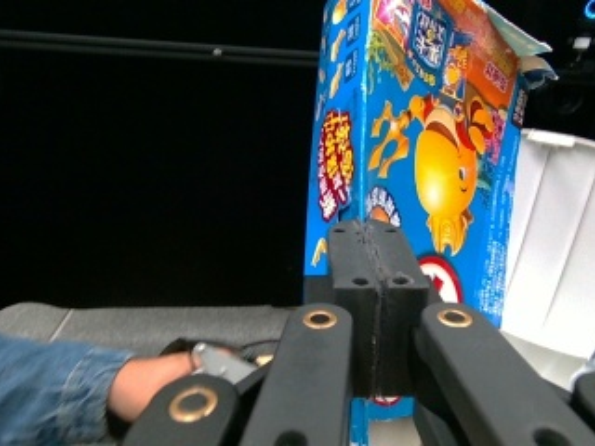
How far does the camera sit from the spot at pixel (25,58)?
approximately 113.8 centimetres
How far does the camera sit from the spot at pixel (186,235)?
approximately 136.6 centimetres
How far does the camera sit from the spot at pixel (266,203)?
approximately 132.9 centimetres
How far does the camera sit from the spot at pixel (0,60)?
approximately 113.9 centimetres
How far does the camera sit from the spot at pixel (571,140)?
approximately 25.4 centimetres
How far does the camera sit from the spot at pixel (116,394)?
approximately 40.0 centimetres
